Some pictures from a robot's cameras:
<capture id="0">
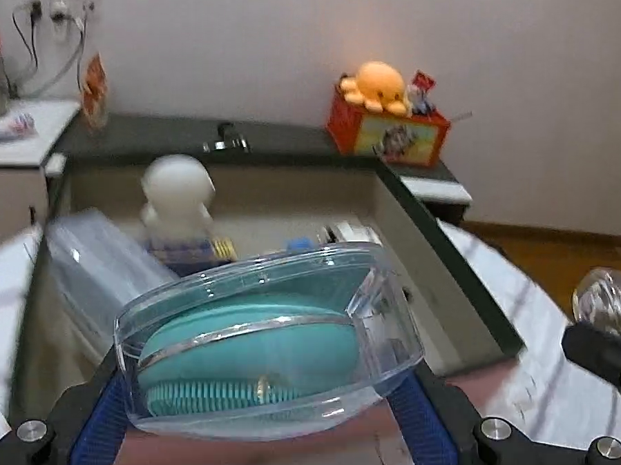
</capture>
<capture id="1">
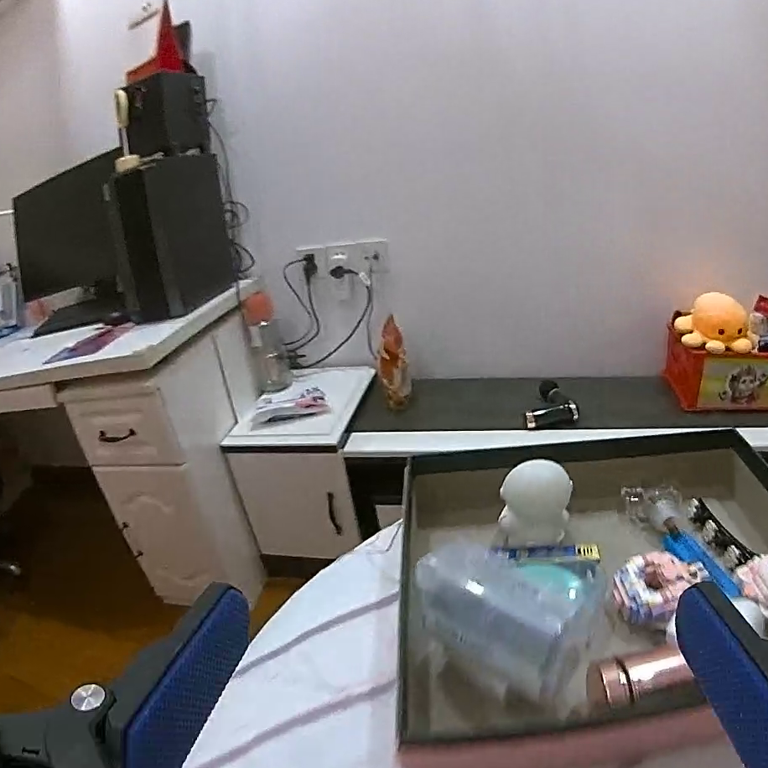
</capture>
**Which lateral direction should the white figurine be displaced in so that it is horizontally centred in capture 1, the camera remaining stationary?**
left

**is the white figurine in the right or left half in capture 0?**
left

